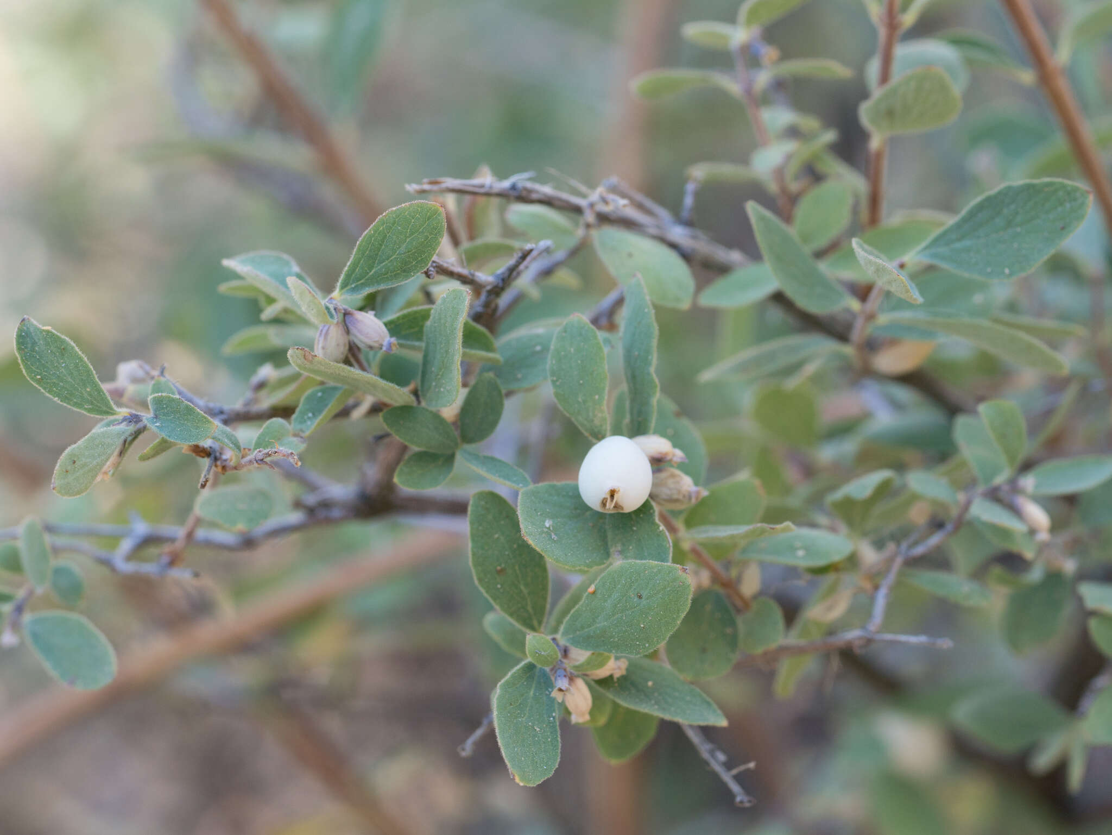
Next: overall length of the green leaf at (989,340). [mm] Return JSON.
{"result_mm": 24}
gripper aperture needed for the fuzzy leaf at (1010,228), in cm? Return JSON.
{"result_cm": 1.0}
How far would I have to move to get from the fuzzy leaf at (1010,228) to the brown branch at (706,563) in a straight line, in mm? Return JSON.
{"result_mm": 52}
